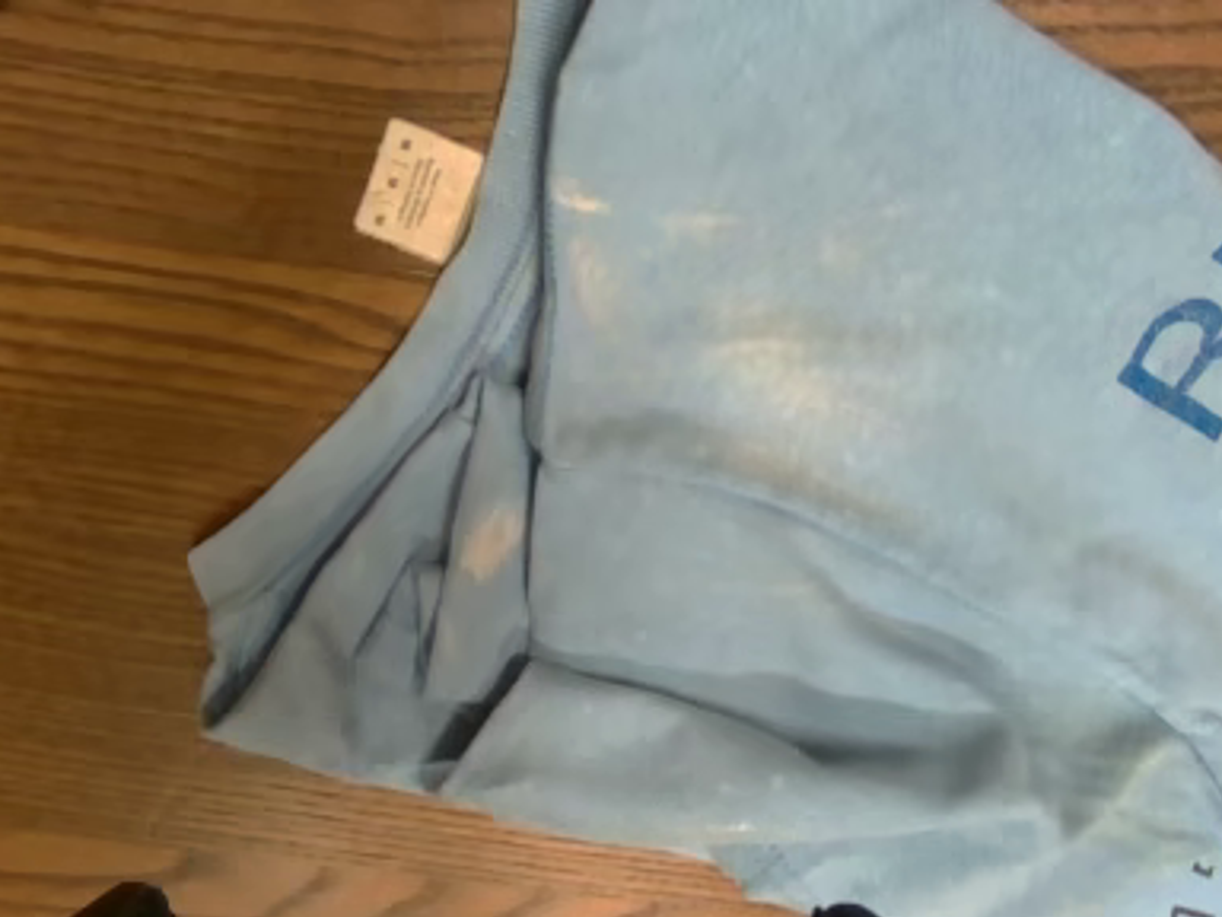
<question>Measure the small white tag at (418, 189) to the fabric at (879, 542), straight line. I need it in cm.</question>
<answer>14.4 cm.</answer>
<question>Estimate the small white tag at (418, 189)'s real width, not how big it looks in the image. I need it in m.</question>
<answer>0.024 m.</answer>
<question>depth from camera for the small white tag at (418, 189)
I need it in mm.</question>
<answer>240 mm.</answer>
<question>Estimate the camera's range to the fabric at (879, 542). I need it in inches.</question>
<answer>10.4 in.</answer>
